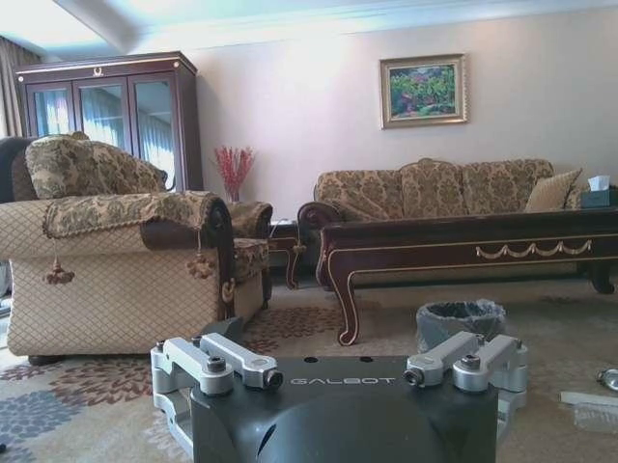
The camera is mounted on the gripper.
Work out how far the spot at 165,444 is from the camera's viewpoint. (in cm) roughly 94cm
Find the depth of the spot at 547,51. (in cm) roughly 347cm
What depth does the camera see the spot at 31,30 at? (in cm) roughly 326cm
Where along the depth axis is the spot at 545,295, counting from the camera? (in cm) roughly 225cm
Estimate the camera's range to the spot at 130,186. (in cm) roughly 189cm
What's the range from the camera to the spot at 539,348? (in cm) roughly 143cm
Between the spot at 547,51 and the spot at 31,30, how far is it? (in cm) roughly 459cm
